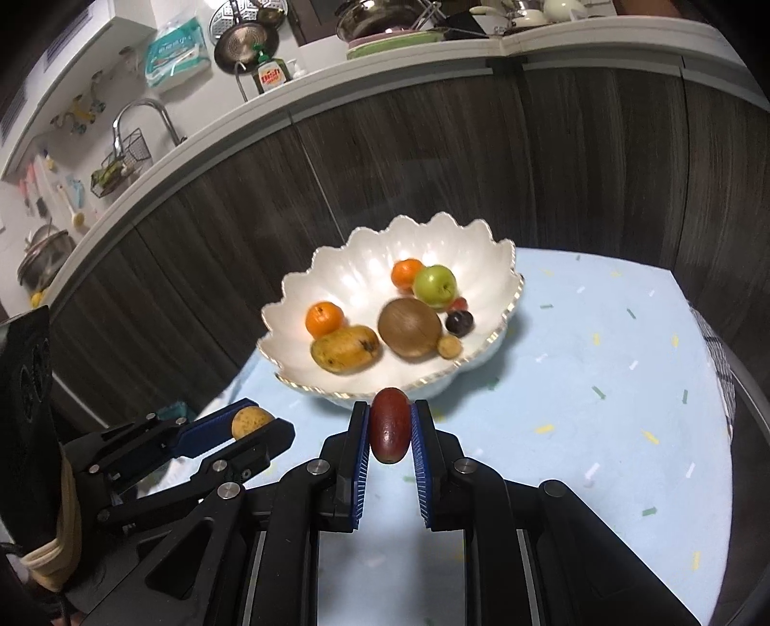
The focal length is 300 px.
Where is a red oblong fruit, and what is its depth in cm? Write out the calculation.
Position in the image: (389, 413)
Edge pixels: (389, 387), (389, 463)
Size in the image = 463 - 387 = 76 px
Actual size ≈ 3.1 cm
Depth = focal length × actual size / size in the image = 300 × 3.1 / 76 = 12.2 cm
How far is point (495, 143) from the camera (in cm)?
48.7
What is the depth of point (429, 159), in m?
0.494
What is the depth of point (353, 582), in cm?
15.9
